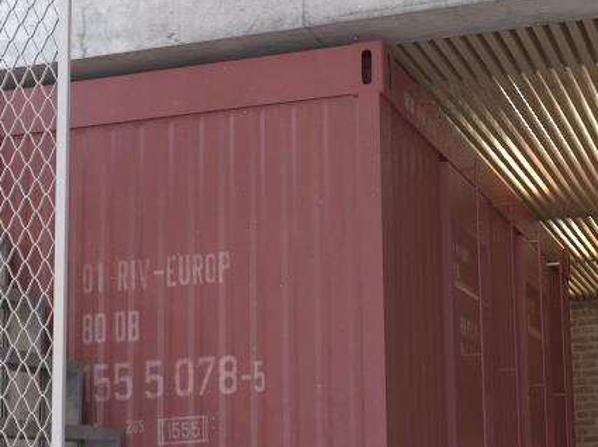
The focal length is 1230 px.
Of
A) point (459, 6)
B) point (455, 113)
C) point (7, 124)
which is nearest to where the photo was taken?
point (459, 6)

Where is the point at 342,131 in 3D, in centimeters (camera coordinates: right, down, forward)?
(19, -38, 519)

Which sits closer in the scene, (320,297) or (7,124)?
(320,297)

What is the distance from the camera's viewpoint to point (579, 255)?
10222 mm

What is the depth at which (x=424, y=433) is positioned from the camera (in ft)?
17.8

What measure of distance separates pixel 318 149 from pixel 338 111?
178mm

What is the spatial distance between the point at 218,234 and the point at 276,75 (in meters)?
0.72

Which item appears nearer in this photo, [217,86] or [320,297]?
[320,297]

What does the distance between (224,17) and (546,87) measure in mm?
1724

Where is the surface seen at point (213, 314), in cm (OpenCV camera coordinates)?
(-36, 39, 524)

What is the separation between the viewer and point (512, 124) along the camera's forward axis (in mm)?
6537

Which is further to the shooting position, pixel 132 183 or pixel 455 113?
pixel 455 113

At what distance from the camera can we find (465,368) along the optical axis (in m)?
6.07

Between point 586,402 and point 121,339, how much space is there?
7815 millimetres

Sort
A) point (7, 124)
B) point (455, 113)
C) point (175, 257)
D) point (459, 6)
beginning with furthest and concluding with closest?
point (455, 113) → point (7, 124) → point (175, 257) → point (459, 6)

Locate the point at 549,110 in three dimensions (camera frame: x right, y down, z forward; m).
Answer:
(1.29, -0.58, 6.30)

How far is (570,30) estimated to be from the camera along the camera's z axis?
17.2 ft

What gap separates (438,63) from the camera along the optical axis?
18.5ft

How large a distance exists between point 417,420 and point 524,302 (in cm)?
257

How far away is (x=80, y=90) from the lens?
5.67 m

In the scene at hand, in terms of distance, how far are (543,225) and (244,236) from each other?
437 centimetres

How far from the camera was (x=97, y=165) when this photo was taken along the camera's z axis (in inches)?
220

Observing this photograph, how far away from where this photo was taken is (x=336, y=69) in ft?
17.2
